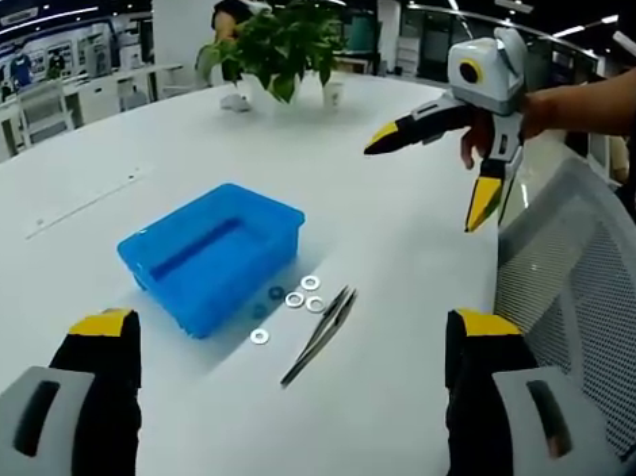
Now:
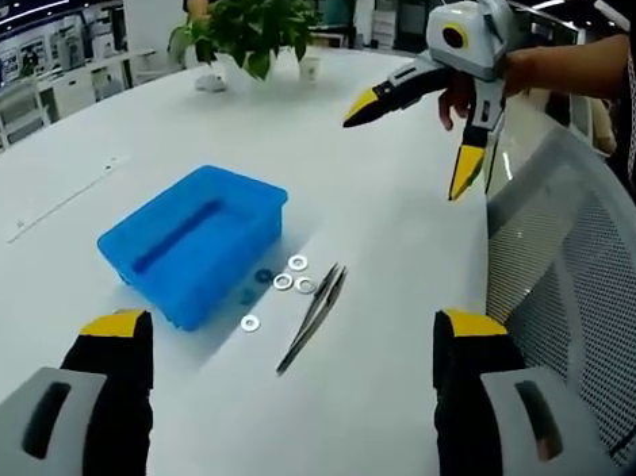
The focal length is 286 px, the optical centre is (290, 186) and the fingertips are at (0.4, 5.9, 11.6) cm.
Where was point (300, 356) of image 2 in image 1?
[305, 371]
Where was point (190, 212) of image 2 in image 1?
[210, 227]
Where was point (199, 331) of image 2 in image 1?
[210, 340]
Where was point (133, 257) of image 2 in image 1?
[152, 264]
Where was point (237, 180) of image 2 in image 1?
[257, 200]
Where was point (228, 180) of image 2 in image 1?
[248, 199]
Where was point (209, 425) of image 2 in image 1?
[211, 429]
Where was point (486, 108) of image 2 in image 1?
[504, 142]
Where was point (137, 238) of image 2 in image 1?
[157, 247]
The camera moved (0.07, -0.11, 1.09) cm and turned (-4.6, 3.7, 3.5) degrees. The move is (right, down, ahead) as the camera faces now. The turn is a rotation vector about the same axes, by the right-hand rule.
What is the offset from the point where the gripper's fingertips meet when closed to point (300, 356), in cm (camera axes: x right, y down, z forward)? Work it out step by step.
In image 1: (305, 371)
Lens distortion: too large to triangulate
Depth by eye ≈ 19.4 cm
Right of the camera ≈ 0.7 cm
Down from the camera ≈ 13.2 cm
Offset = (right, down, depth) - fingertips = (0.7, 13.2, 19.4) - (0.4, 5.9, 11.6) = (0.3, 7.3, 7.8) cm
Between the fingers? no
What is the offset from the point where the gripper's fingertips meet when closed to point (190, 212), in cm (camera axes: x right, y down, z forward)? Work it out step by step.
In image 1: (210, 227)
Lens distortion: small
With the camera's turn undone = (210, 227) rotated by (4.6, -3.7, -3.5) degrees = (193, 210)
Disparity in x = 193 - 190 = 3 px, too small to triangulate
Depth by eye ≈ 32.5 cm
Right of the camera ≈ -12.0 cm
Down from the camera ≈ 3.1 cm
Offset = (right, down, depth) - fingertips = (-12.0, 3.1, 32.5) - (0.4, 5.9, 11.6) = (-12.4, -2.8, 20.9) cm
Between the fingers? no
